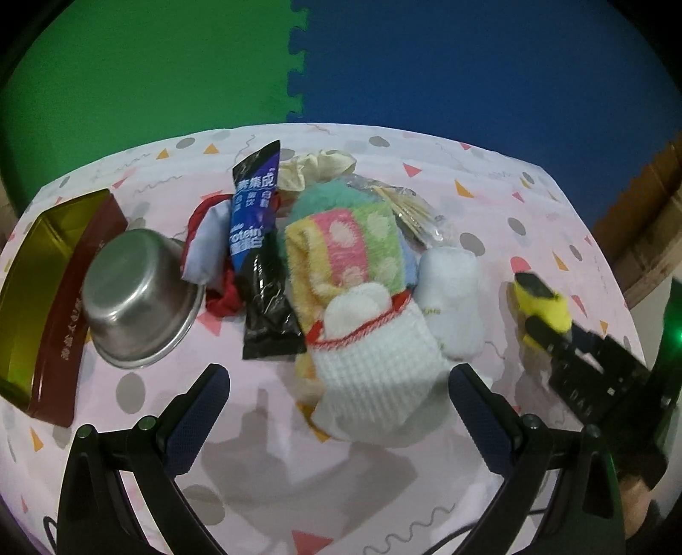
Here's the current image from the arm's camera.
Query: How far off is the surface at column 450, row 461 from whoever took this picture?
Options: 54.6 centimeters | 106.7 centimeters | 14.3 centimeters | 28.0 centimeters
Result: 14.3 centimeters
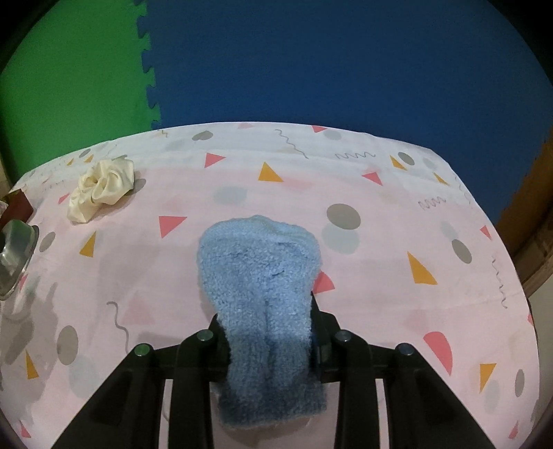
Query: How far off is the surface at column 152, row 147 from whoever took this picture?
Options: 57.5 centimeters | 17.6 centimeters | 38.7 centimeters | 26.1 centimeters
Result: 26.1 centimeters
